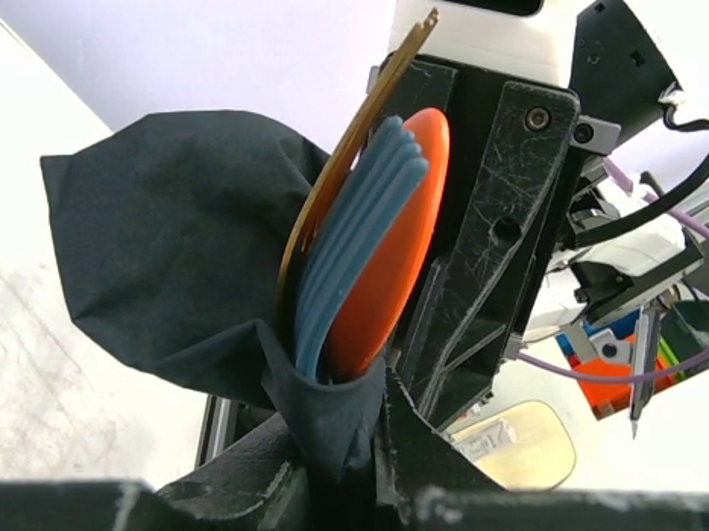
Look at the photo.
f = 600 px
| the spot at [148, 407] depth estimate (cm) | 46.4 |
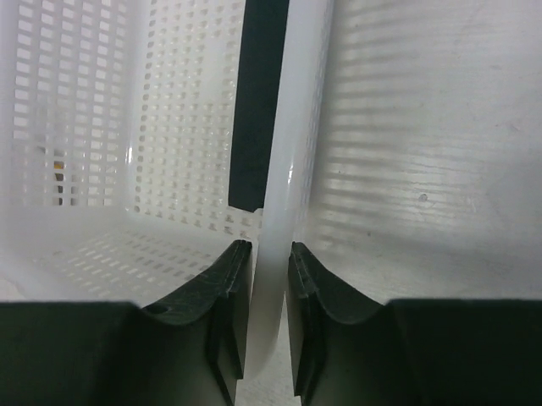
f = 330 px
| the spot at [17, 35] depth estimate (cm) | 25.2 |
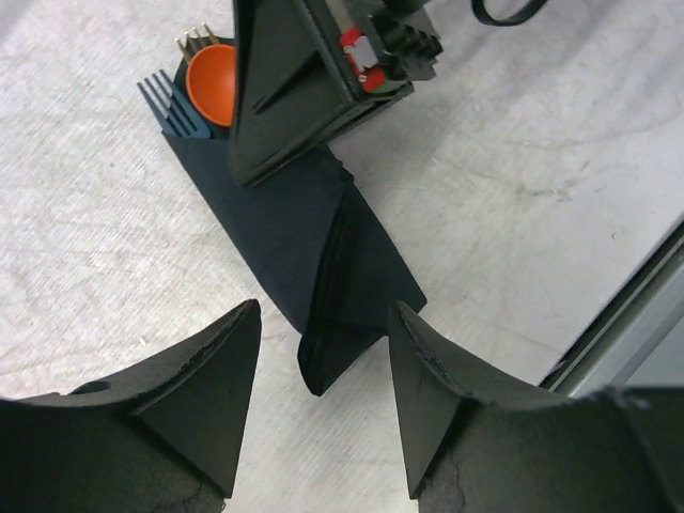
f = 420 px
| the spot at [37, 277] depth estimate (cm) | 25.0 |
